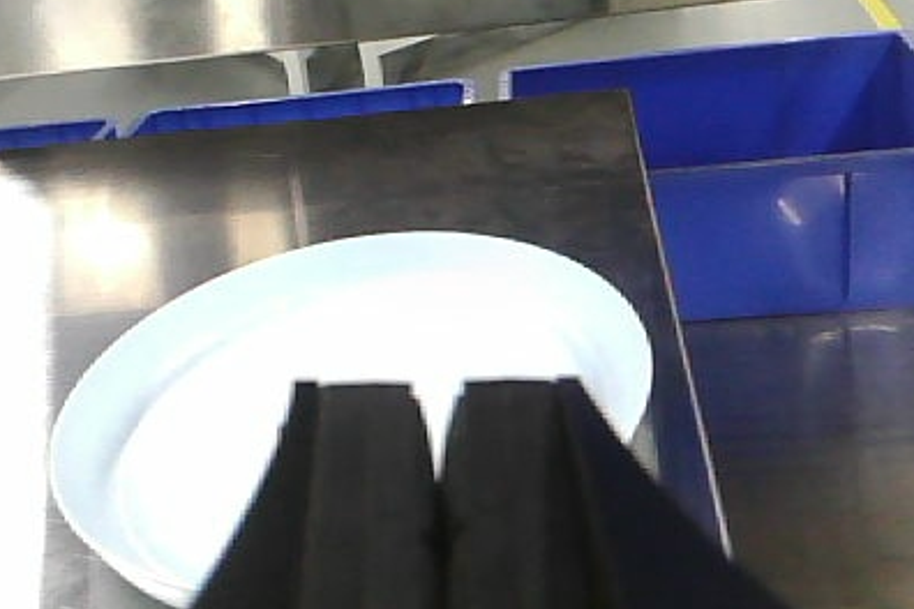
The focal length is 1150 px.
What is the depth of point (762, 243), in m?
1.134
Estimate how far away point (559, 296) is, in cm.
39.4
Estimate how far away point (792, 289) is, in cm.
115.0
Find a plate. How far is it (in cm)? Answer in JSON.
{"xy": [165, 439], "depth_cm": 36.4}
